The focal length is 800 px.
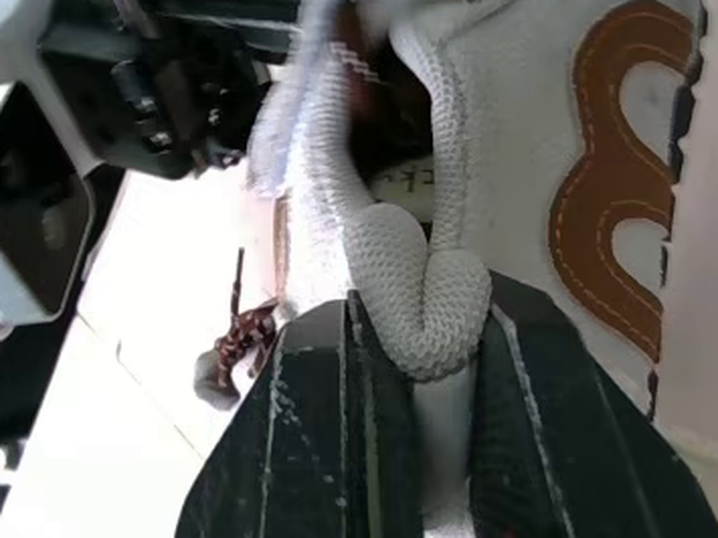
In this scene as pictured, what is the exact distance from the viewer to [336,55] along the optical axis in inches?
4.43

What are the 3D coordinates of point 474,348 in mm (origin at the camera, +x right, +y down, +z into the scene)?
(12, 8, 79)

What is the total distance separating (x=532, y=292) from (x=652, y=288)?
0.144ft

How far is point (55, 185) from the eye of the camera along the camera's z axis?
0.175 meters

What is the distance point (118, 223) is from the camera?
657 mm

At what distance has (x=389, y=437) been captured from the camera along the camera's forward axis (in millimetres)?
68

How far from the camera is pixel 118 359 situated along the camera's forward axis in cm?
61.4

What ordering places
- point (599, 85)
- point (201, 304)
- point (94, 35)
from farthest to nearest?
1. point (201, 304)
2. point (94, 35)
3. point (599, 85)

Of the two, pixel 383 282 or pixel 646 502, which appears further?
pixel 383 282

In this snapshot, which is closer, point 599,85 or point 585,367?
point 585,367

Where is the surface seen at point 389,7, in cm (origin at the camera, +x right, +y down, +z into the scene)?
(0.5, -3.8, 11.5)

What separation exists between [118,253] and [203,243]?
12.0 cm

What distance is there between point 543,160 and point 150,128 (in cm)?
10.1

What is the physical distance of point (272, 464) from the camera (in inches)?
2.53

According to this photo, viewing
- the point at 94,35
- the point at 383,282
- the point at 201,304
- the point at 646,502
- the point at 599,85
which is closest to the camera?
the point at 646,502

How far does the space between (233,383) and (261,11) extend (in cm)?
27.4

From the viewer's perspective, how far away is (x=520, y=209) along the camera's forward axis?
0.111 metres

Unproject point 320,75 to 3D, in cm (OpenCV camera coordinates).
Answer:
(-0.5, -2.7, 11.1)

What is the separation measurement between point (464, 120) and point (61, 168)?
0.355 feet

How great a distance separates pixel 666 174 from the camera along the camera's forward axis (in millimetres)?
128

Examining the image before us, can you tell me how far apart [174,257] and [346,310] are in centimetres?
52.0

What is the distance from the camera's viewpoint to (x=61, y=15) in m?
0.176

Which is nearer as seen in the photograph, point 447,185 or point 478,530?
point 478,530
